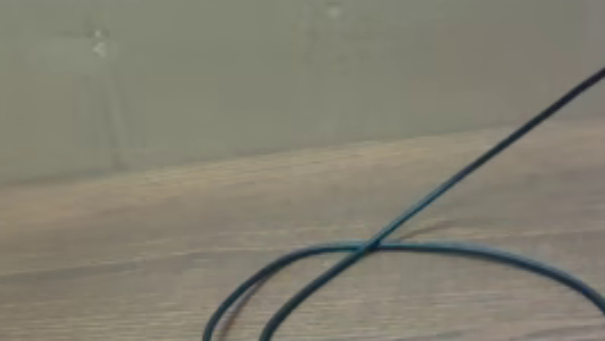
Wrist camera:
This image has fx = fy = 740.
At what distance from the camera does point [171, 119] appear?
Around 628 mm

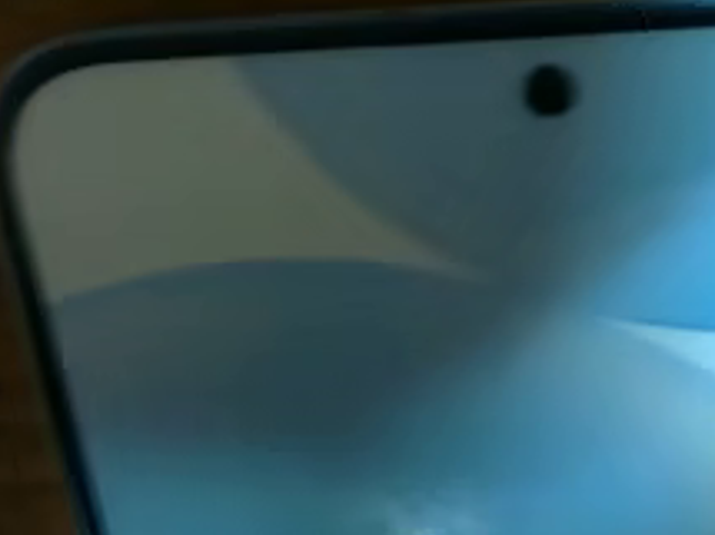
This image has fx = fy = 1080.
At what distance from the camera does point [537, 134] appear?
Around 70 mm

